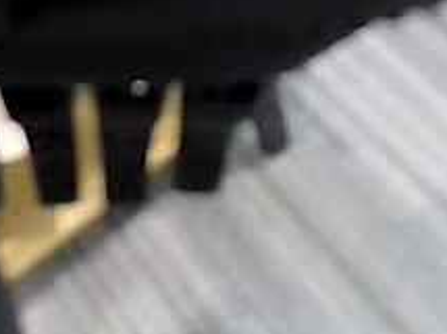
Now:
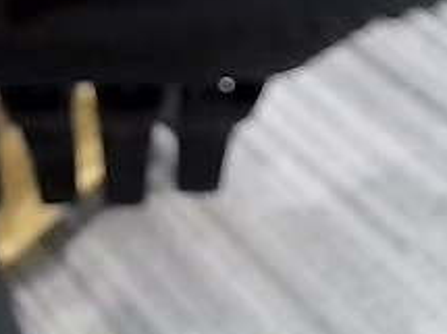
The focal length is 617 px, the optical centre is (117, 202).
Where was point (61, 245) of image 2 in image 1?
[122, 225]
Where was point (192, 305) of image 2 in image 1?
[254, 289]
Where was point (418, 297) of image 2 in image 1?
out of view
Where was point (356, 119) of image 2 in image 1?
[445, 106]
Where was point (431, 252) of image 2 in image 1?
out of view
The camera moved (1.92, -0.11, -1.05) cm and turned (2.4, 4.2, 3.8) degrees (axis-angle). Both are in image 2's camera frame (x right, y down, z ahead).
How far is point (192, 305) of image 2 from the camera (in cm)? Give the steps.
Match in image 1: (254, 289)
Lens distortion: small
Without the rotation = (254, 289) rotated by (-2.4, -4.2, -3.8) degrees = (214, 306)
Shift in x = 214 - 192 = 22 px
Pixels from centre = 214 - 117 = 97 px
Depth = (focal length · move right - pixels from centre · move ahead) / shift = (617 · 1.92 - 97 · (-1.05)) / 22 = (1184.64 - (-101.85)) / 22 = 1286.49 / 22 = 58.5 cm
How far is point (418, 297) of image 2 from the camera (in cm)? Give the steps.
Match in image 1: out of view, so can't triangulate
Depth ≈ 53.0 cm
